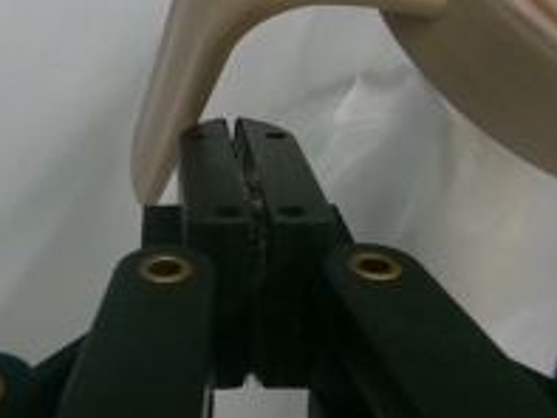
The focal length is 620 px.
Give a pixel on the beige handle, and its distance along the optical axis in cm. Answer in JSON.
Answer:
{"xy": [196, 55], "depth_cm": 10.0}

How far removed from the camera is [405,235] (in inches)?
6.77

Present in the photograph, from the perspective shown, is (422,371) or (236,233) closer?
(422,371)

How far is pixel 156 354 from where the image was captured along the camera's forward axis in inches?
2.43

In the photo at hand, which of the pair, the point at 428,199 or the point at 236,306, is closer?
the point at 236,306

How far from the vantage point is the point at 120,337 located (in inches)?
2.49

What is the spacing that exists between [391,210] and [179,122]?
3.06 inches

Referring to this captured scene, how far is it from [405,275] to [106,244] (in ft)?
0.284

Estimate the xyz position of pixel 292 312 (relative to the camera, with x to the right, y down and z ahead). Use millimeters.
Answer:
(2, 14, 85)

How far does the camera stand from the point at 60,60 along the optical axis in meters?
0.161

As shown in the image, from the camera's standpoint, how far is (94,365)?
2.33 inches

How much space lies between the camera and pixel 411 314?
7.0 cm

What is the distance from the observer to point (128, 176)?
0.499ft

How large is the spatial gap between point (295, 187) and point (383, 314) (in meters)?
0.028

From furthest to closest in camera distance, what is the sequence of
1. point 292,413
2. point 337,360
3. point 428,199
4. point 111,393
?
point 428,199
point 292,413
point 337,360
point 111,393

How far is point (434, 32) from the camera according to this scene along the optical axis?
0.321 ft

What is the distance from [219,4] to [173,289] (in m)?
0.047

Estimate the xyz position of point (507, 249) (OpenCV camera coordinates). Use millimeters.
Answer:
(60, 11, 176)
